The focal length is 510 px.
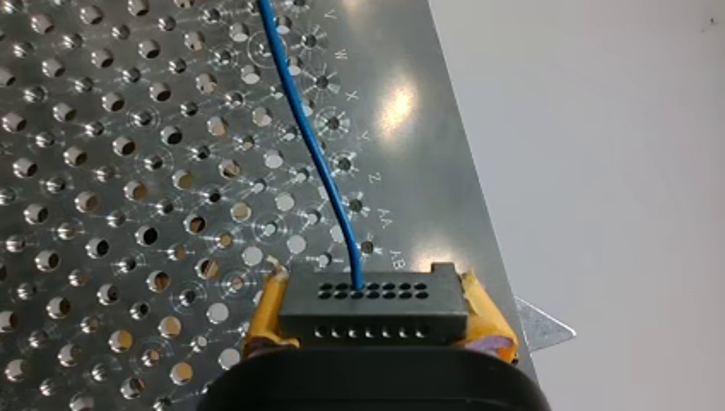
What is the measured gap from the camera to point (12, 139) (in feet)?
0.709

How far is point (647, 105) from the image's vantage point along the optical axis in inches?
11.29

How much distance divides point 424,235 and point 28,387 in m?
0.178

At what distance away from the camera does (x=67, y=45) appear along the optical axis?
8.80 inches

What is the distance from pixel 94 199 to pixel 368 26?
14.6cm

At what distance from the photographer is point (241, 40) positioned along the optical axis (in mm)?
237

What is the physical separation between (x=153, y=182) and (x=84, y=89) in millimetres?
50

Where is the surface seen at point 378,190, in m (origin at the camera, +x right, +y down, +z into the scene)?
(0.007, -0.014, 0.240)

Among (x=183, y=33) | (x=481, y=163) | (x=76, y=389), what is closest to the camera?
(x=76, y=389)

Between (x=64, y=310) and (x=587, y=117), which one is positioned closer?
(x=64, y=310)

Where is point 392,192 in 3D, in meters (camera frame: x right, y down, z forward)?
(0.013, -0.013, 0.241)

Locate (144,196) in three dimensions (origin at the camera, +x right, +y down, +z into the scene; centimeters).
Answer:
(-9.5, -1.0, 22.2)

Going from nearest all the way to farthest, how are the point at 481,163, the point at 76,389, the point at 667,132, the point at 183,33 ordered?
the point at 76,389
the point at 183,33
the point at 481,163
the point at 667,132

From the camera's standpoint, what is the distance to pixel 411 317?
0.098 metres

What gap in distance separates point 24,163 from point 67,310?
64mm

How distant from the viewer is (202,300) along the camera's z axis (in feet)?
0.728

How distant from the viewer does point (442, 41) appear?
0.267 metres

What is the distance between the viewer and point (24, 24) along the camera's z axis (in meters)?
0.221

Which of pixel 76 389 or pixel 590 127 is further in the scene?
pixel 590 127

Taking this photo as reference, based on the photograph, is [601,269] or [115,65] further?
[601,269]

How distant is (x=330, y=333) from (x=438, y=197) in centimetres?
15.5

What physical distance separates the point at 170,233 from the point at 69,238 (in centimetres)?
4.0

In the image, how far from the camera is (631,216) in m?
0.280
